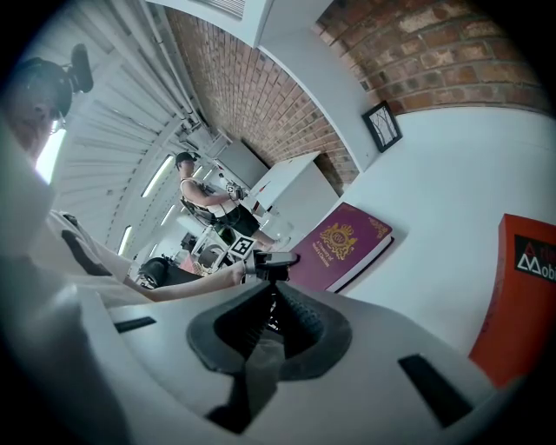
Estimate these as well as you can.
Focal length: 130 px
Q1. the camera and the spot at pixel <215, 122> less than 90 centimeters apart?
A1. no

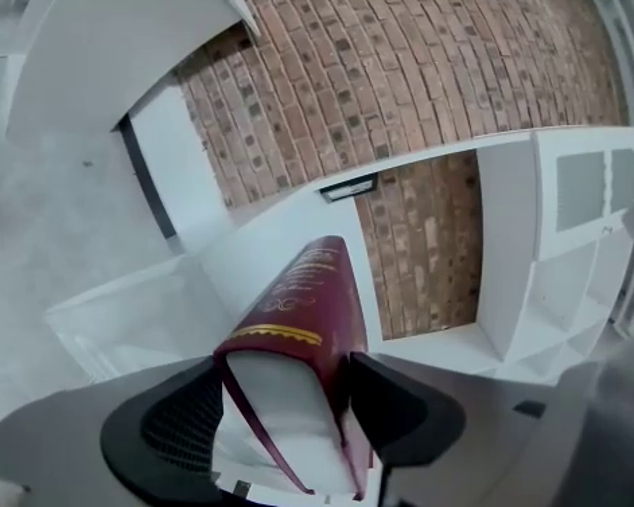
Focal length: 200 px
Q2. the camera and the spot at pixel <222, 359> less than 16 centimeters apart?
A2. yes

